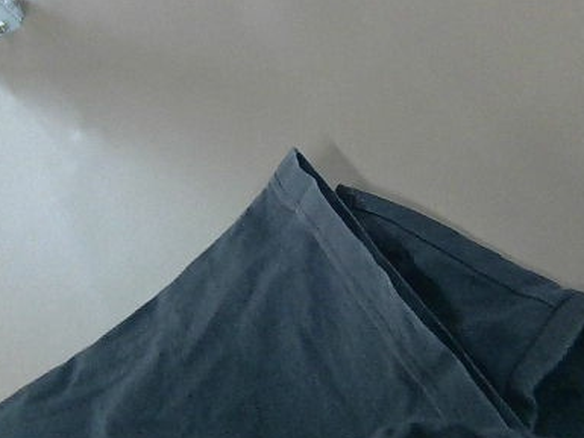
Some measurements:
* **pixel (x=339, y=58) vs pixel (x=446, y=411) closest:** pixel (x=446, y=411)
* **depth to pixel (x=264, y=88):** 44.8 cm
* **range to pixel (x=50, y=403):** 39.9 cm
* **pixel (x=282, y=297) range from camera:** 36.7 cm
